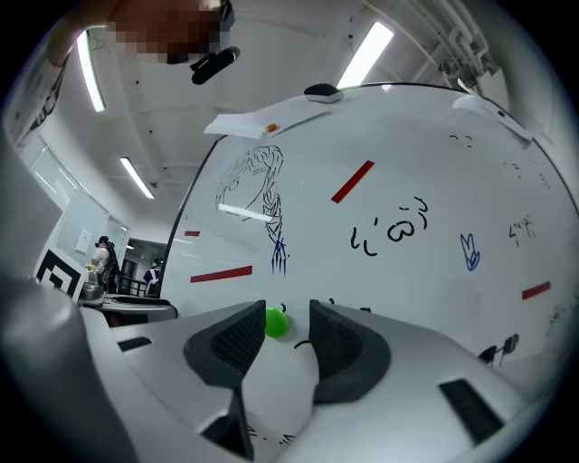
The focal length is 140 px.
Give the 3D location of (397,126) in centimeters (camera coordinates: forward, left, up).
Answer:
(16.0, -18.3, 18.2)

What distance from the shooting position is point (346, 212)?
14.0 cm

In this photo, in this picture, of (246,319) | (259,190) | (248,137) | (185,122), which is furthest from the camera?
(185,122)

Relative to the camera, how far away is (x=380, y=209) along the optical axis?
12.6cm

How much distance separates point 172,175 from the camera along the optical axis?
9.221 feet

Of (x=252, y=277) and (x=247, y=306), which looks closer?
(x=247, y=306)

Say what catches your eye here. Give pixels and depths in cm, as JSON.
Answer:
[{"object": "green magnet", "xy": [276, 322], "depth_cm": 11.2}]

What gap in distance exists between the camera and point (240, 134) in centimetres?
26.8

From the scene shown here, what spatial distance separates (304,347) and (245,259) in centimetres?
11.6

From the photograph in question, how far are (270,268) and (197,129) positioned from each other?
3163 mm

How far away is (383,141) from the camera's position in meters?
0.159

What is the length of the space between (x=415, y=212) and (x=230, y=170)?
1.103 feet

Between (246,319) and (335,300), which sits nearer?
(246,319)

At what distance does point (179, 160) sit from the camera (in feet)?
8.063

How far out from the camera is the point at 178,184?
10.099 feet

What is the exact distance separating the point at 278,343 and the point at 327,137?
296 millimetres

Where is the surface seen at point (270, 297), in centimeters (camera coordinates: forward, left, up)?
(13.4, 2.0, -6.7)

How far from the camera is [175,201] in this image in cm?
349.0
